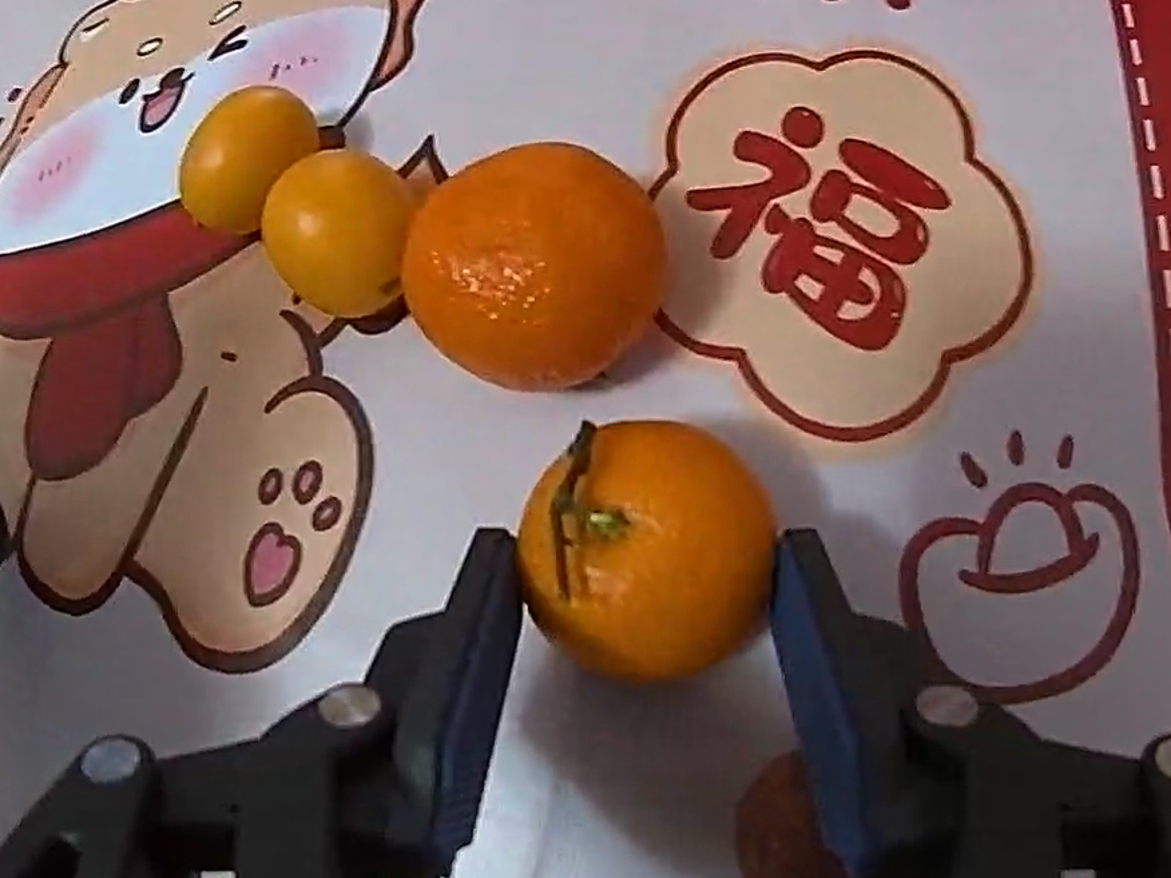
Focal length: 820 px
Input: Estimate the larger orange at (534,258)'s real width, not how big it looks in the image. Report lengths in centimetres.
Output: 4.3
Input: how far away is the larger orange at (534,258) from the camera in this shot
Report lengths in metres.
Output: 0.125
